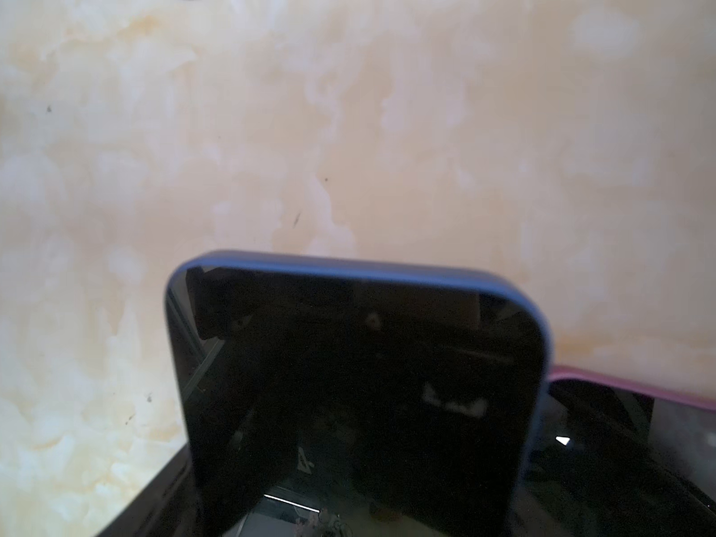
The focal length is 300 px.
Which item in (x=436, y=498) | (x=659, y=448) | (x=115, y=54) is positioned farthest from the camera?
(x=115, y=54)

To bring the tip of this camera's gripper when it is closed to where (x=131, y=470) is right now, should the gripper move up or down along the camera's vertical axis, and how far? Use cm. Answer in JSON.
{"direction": "down", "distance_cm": 2.5}

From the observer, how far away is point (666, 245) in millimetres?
94

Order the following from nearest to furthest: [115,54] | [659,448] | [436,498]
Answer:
[436,498] → [659,448] → [115,54]

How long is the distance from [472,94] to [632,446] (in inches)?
3.98

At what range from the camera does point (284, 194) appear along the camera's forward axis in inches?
4.06

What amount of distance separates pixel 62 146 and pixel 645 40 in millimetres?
201

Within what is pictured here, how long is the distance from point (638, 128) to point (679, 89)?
0.01m

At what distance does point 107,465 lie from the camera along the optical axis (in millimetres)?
112

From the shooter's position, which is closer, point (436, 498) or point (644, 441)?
point (436, 498)

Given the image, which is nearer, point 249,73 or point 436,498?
point 436,498

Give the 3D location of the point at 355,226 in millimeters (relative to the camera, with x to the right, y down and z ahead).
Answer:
(-2, -13, 101)

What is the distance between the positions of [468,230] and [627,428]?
63 millimetres

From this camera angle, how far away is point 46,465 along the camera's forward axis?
11.4 centimetres

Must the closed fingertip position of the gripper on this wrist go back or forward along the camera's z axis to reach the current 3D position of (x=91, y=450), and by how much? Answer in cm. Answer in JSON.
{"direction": "forward", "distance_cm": 1.9}

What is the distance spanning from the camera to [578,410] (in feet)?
0.29

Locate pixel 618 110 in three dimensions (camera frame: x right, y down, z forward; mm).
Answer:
(74, -42, 94)

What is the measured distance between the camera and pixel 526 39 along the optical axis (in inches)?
3.77

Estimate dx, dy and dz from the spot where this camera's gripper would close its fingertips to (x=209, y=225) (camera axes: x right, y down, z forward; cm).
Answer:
(-4.4, -6.6, 1.2)

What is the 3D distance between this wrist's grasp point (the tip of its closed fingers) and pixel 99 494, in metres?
0.10

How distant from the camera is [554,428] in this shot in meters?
0.09

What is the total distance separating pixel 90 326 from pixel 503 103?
6.60 inches

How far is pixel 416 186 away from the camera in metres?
0.10

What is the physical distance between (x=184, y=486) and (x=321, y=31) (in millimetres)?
130

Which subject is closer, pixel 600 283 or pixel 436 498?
pixel 436 498

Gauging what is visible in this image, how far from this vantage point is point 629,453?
0.281 feet

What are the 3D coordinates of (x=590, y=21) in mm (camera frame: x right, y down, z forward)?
(66, -67, 94)
